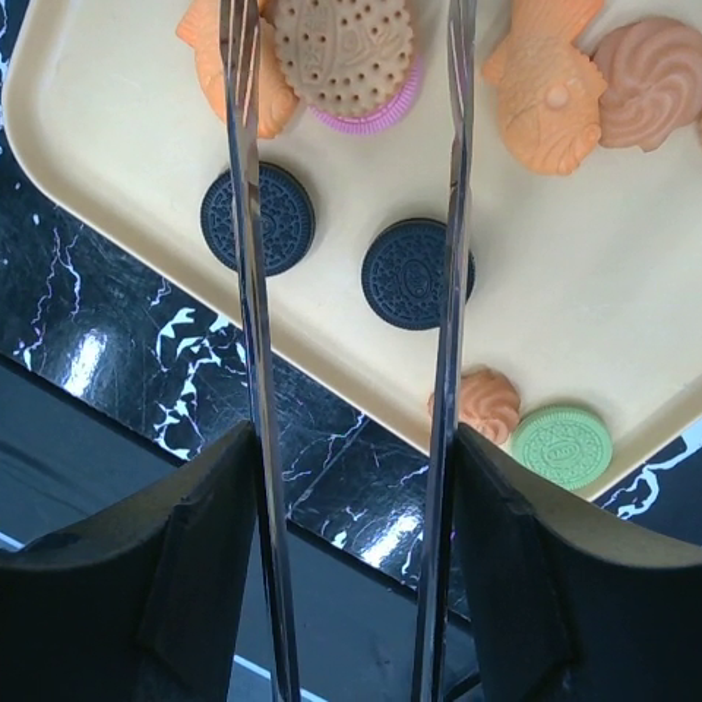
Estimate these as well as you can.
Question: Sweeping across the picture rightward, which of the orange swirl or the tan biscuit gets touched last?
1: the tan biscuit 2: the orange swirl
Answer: 2

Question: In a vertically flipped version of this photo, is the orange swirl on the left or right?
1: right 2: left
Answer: 1

